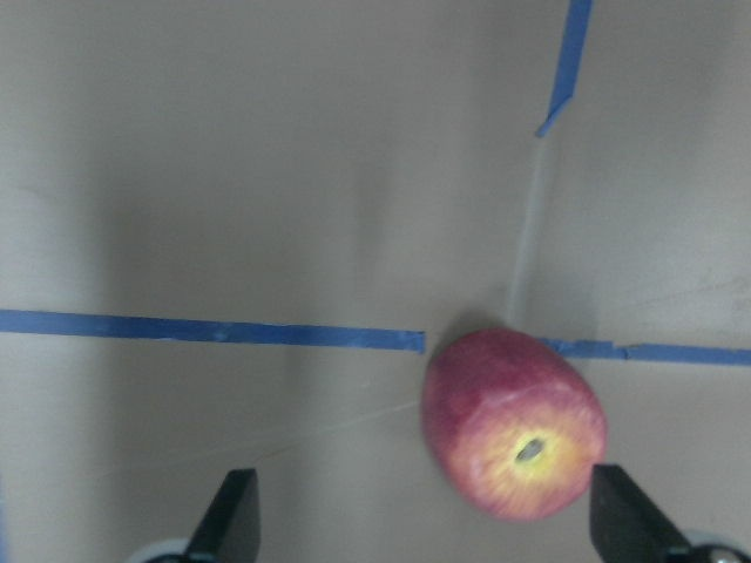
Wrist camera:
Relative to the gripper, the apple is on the right.
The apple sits 8 inches from the camera.
